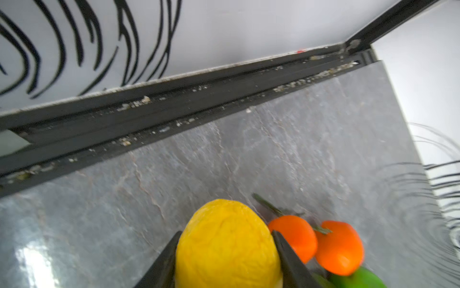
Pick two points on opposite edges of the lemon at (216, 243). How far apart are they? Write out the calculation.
True size ≈ 4.4 cm
Opposite edges: (178, 243), (274, 243)
Size in the image = 274 − 178 = 96 px
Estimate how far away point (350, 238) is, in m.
0.142
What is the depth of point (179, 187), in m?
0.128
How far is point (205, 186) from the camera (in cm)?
13.6
